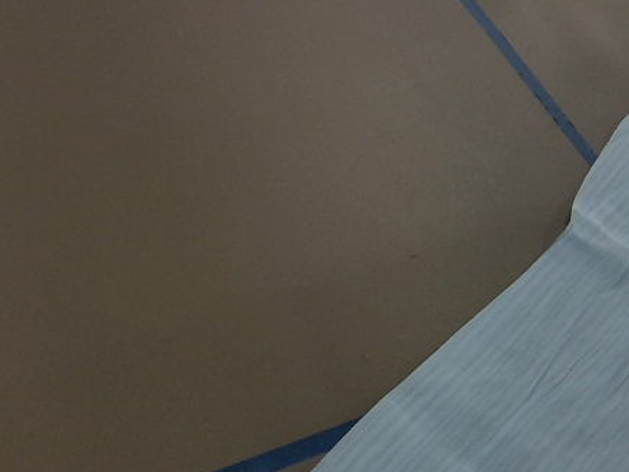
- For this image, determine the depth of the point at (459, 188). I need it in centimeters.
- 40.8 cm.
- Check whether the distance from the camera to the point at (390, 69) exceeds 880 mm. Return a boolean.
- false
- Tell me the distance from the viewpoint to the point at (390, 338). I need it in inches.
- It's about 13.7 in away.
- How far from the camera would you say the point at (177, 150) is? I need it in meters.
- Maybe 0.405 m.
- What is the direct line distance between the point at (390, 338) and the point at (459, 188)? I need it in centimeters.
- It comes to 11.3 cm.
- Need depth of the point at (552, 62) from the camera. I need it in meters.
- Its depth is about 0.480 m.
